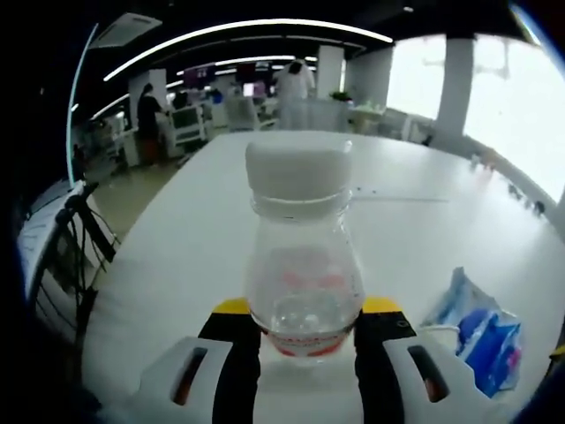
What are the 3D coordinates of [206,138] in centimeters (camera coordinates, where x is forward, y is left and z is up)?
(223.9, 133.5, 112.0)

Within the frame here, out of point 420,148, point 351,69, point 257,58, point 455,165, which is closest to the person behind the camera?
point 455,165

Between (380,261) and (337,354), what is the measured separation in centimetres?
14.1

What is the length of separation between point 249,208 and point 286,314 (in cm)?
27.1

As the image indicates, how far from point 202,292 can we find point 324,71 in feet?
18.019

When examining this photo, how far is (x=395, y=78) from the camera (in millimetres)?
2701

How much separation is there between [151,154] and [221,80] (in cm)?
222.7

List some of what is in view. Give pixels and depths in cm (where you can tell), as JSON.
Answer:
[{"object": "clear bottle", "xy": [303, 265]}, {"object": "white table", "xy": [177, 256], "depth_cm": 22.8}]

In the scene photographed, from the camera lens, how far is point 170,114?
1.773 m

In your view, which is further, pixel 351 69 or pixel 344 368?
pixel 351 69

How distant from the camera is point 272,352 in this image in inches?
5.69

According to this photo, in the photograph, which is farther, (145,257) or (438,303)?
(145,257)

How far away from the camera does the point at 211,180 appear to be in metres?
0.408

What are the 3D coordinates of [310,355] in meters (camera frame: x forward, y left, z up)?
(0.081, -0.005, -0.074)

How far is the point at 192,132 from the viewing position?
6.814 feet

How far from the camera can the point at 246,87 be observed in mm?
2411

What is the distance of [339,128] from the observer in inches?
43.96

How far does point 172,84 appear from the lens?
8.946 ft
